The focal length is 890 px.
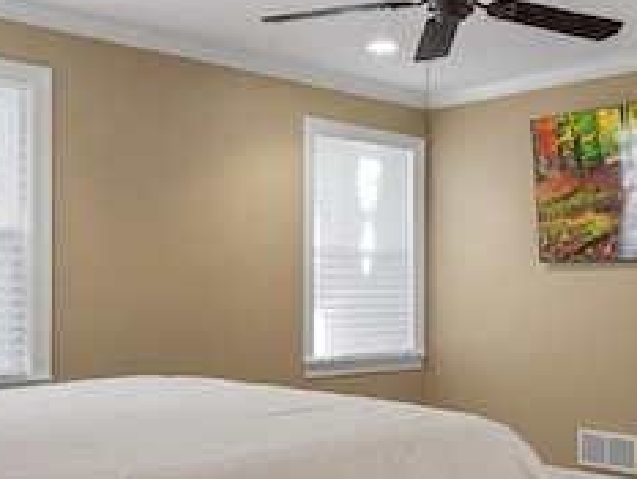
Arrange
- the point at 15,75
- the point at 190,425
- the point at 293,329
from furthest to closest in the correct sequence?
the point at 293,329 → the point at 15,75 → the point at 190,425

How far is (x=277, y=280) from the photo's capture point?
4973 millimetres

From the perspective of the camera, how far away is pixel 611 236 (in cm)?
465

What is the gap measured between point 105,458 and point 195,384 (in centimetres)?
141

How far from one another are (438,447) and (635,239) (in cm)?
262

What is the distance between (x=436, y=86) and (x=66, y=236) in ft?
8.11

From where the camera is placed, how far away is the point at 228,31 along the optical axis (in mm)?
4488

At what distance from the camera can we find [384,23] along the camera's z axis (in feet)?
13.8

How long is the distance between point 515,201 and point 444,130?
0.74 m

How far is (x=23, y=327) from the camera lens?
163 inches

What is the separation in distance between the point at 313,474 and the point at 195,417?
608mm

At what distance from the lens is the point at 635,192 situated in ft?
14.9

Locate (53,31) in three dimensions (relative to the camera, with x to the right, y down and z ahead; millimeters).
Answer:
(-1164, -928, 4268)

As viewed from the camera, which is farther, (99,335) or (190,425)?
(99,335)

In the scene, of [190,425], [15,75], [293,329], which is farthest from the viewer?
[293,329]

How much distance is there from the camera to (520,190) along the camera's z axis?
5.20m

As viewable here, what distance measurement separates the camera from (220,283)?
4.75 metres

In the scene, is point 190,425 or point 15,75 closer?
point 190,425

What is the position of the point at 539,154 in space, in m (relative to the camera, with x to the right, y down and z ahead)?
(1.29, -0.49, 5.04)

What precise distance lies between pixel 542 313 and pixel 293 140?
5.69 feet

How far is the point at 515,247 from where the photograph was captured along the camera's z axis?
17.2 feet

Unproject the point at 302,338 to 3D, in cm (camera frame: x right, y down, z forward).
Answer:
(-7, 56, 505)
